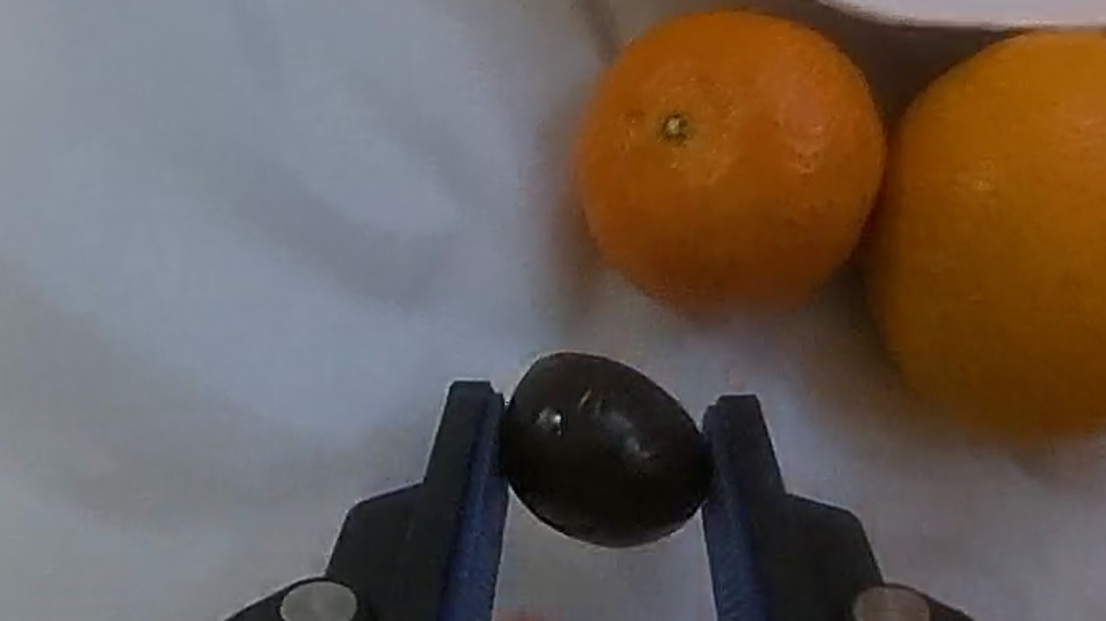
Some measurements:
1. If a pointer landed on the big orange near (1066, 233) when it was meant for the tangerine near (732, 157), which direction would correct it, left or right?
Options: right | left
left
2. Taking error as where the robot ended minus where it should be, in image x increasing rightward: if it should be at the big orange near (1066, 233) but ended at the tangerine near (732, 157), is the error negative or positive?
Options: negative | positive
negative
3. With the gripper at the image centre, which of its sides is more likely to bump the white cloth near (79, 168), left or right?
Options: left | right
left
